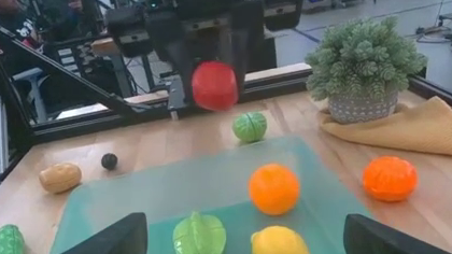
**What lateral offset separates the orange located at [274, 185] from the gripper's fingertips? Roughly is fine.**
Right 0.05 meters.

**What's the approach-axis offset to the yellow lemon located at [279, 247] from the fingertips? Roughly is fine.**
0.16 meters.

**Does the end effector need a leftward or rightward shift to align with the tan cloth located at [425, 128]?**
Right.

**which way to nudge the arm for the yellow lemon located at [279, 247], left or right**
Right.

**Would a 0.1 meters advance of the TCP along its approach vector fall short of the orange located at [274, 185]? Return a boolean.**
True

**Does the TCP fall short of the tan cloth located at [425, 128] after 0.2 meters along its heading? Return a boolean.**
True

